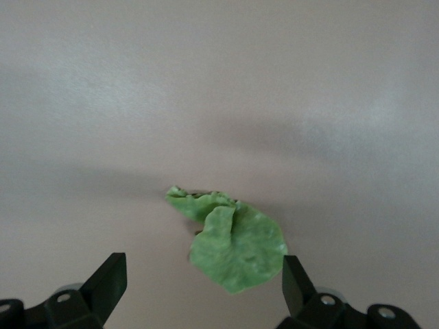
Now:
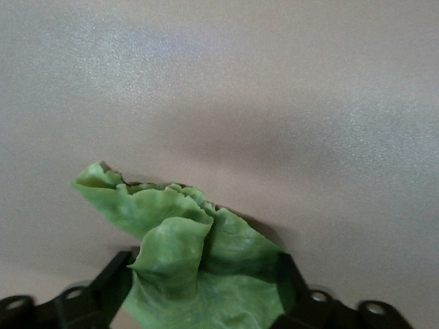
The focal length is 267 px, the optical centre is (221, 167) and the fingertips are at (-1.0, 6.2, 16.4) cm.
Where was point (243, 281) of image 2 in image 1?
[253, 237]
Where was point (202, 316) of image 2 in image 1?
[233, 258]
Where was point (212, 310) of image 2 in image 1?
[238, 254]
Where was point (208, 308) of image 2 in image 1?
[236, 253]
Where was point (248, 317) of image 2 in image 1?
[257, 257]
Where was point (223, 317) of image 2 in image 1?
[244, 257]
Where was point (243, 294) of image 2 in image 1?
[254, 245]
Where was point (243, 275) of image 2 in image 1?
[253, 234]
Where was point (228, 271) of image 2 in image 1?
[244, 232]
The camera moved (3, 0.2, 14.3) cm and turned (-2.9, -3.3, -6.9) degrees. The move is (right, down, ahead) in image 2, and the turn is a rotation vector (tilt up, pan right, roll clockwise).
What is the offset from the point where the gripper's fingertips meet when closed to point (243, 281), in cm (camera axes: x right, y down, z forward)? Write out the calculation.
In image 1: (253, 237)
Lens distortion: small
Without the rotation = (253, 237) rotated by (2.9, 3.3, 6.9) degrees = (260, 227)
Shift in y = 227 − 281 = -54 px
Pixels from centre = 227 − 167 = 60 px
Depth = (focal length × move down − pixels from centre × move ahead) ÷ shift = (267 × 0.2 − 60 × 14.3) ÷ (-54) = (53.4 − 858) ÷ (-54) = -804.6 ÷ (-54) = 14.9 cm
Right of the camera = (x − centre x) × depth ÷ focal length = (243 − 221) × 14.9 ÷ 267 = 1.2 cm
Down from the camera = (y − centre y) × depth ÷ focal length = (281 − 167) × 14.9 ÷ 267 = 6.4 cm
From the fingertips = (right, down, depth) − fingertips = (1.2, 6.4, 14.9) − (-1.0, 6.2, 16.4) = (2.2, 0.2, -1.5) cm
Between the fingers? maybe
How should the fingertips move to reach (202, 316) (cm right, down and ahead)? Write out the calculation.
In image 1: (233, 258)
Lens distortion: small
Without the rotation = (233, 258) rotated by (2.9, 3.3, 6.9) degrees = (238, 245)
Shift in y = 245 − 316 = -71 px
Pixels from centre = 245 − 167 = 78 px
Depth = (focal length × move down − pixels from centre × move ahead) ÷ shift = (267 × 0.2 − 78 × 14.3) ÷ (-71) = (53.4 − 1115.4) ÷ (-71) = -1062 ÷ (-71) = 15.0 cm
Right of the camera = (x − centre x) × depth ÷ focal length = (202 − 221) × 15.0 ÷ 267 = -1.1 cm
Down from the camera = (y − centre y) × depth ÷ focal length = (316 − 167) × 15.0 ÷ 267 = 8.4 cm
From the fingertips = (right, down, depth) − fingertips = (-1.1, 8.4, 15.0) − (-1.0, 6.2, 16.4) = (-0.1, 2.2, -1.4) cm
Between the fingers? no
